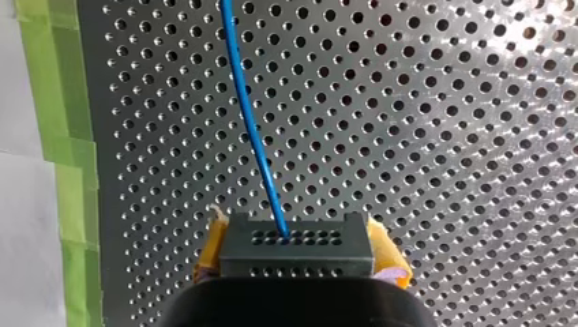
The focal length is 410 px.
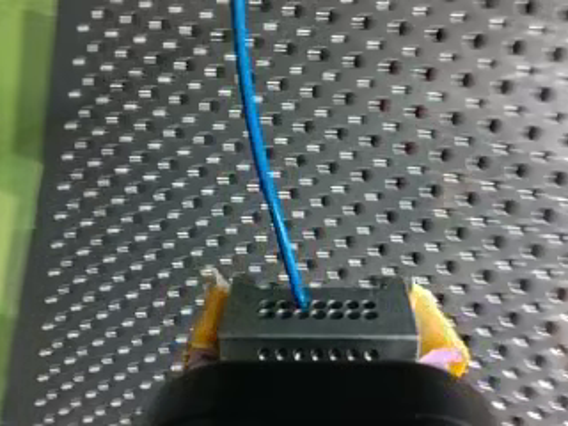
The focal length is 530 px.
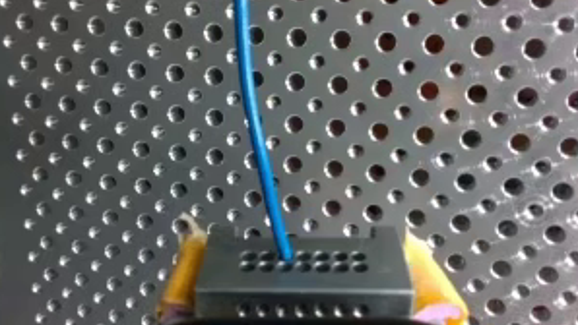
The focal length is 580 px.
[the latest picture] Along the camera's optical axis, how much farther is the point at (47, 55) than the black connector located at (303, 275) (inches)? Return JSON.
{"result_in": 7.5}
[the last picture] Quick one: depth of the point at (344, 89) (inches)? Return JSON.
{"result_in": 10.6}
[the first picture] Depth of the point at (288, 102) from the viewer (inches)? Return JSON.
{"result_in": 12.9}
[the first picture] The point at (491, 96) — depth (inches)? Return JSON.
{"result_in": 12.1}
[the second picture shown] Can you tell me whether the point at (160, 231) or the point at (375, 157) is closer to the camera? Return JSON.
{"result": "point at (375, 157)"}
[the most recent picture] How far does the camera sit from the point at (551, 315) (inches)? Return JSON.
{"result_in": 10.7}
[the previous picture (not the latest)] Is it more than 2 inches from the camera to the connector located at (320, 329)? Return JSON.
{"result": true}
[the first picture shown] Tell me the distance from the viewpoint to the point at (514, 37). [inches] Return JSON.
{"result_in": 11.5}
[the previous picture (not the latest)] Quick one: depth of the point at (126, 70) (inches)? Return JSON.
{"result_in": 13.3}
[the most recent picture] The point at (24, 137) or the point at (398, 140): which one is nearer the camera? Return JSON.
{"result": "point at (398, 140)"}
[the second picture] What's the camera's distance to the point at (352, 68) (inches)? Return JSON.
{"result_in": 11.7}
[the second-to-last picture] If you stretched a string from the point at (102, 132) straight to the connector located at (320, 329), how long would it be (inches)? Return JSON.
{"result_in": 11.2}
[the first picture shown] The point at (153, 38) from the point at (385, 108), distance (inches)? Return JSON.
{"result_in": 7.4}
